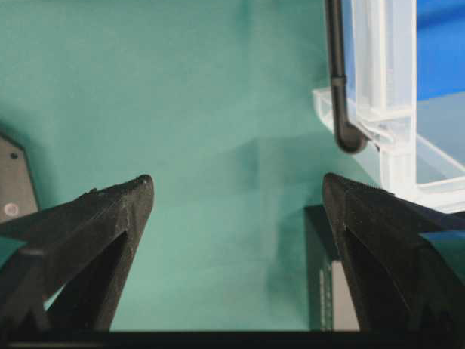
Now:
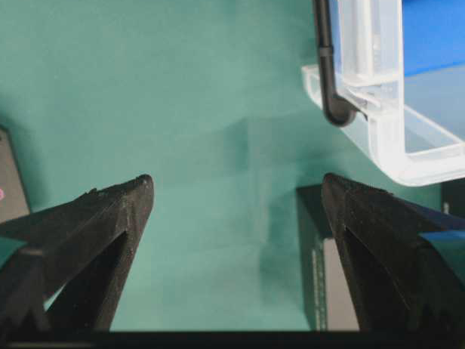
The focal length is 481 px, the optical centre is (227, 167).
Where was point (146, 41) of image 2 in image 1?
[161, 63]
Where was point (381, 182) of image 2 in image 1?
hidden
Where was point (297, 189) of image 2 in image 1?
[306, 208]
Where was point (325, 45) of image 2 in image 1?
[338, 75]
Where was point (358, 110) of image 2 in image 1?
[370, 140]
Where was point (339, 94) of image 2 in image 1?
[351, 122]
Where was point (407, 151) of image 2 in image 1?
[418, 182]
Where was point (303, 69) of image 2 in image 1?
[315, 92]
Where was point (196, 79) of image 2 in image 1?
[209, 100]
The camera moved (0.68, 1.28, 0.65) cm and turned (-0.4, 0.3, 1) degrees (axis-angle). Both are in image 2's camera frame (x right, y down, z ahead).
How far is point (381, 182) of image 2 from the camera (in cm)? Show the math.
In image 1: hidden, so can't triangulate
Depth by eye ~ 42.7 cm
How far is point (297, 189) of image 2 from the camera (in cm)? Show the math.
In image 1: (306, 208)
Lens distortion: small
Corrected for the turn = (306, 208) rotated by (0.4, -0.3, -1) degrees = (304, 203)
Disparity in y = 203 - 189 = 14 px
Pixels from centre = 203 - 167 = 36 px
Depth = (focal length * move down - pixels from centre * move ahead) / disparity = (481 * 1.28 - 36 * 0.65) / 14 = (615.68 - 23.4) / 14 = 592.28 / 14 = 42.3 cm
